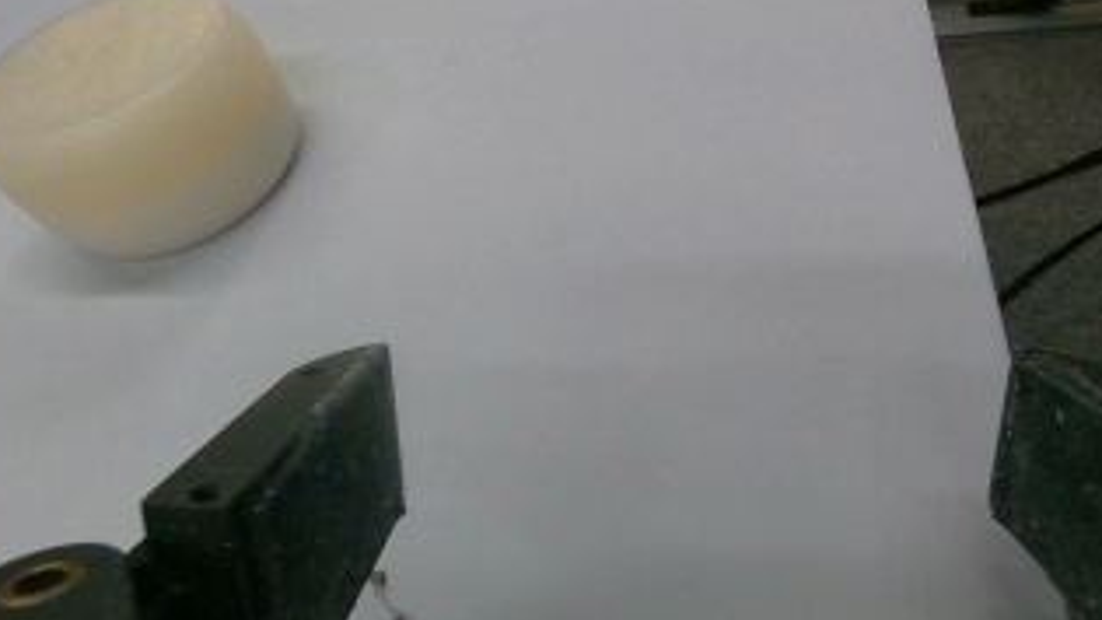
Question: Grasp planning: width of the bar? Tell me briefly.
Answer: Maybe 63 mm.

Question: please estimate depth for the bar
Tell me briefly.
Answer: Roughly 157 mm from the viewpoint.

